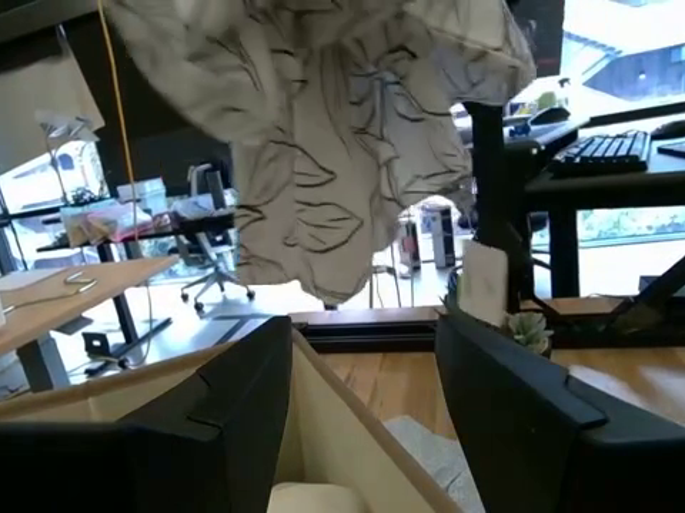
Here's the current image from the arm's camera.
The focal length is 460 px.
- farther object (pixel [650, 138] | pixel [119, 314]): pixel [119, 314]
- line length pixel [67, 213] to pixel [37, 224]: 1.62 m
- d(pixel [650, 138], pixel [570, 210]): 0.40 m
- camera-to-pixel [570, 210] distance: 1.05 m
- z offset pixel [67, 213] from pixel [487, 251]: 1.66 m
- pixel [37, 224] z-depth: 3.52 m
